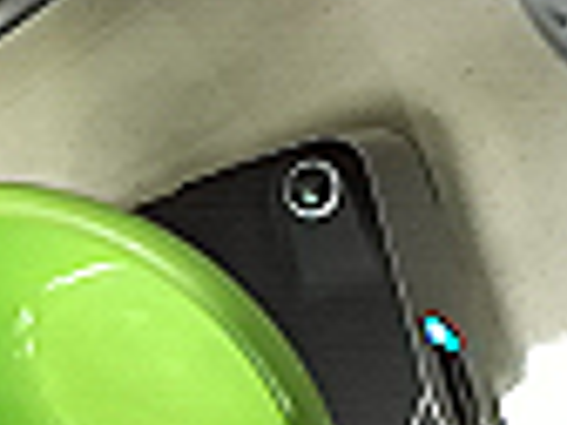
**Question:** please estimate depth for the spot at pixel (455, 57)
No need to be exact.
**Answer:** About 83 centimeters

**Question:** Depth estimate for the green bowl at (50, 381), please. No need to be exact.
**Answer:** About 18 centimeters

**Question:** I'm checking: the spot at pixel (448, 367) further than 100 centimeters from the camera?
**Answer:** No

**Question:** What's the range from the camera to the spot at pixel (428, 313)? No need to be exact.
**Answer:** About 57 centimeters

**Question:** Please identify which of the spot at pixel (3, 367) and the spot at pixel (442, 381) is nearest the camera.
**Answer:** The spot at pixel (3, 367)

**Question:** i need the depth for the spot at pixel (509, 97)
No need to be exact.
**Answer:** About 80 centimeters

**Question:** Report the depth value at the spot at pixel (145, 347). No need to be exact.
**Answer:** About 18 centimeters

